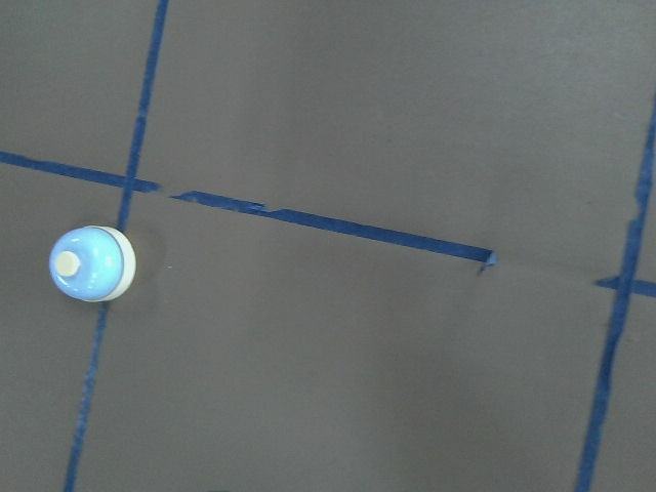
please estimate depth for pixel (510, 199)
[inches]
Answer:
Roughly 13.8 in
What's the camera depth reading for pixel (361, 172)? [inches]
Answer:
Roughly 14.6 in
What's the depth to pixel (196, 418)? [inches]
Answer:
Roughly 15.3 in
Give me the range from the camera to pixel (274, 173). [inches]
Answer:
Roughly 15.1 in
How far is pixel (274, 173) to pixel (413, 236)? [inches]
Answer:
Roughly 4.8 in
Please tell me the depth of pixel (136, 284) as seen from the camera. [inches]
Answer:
Roughly 15.8 in
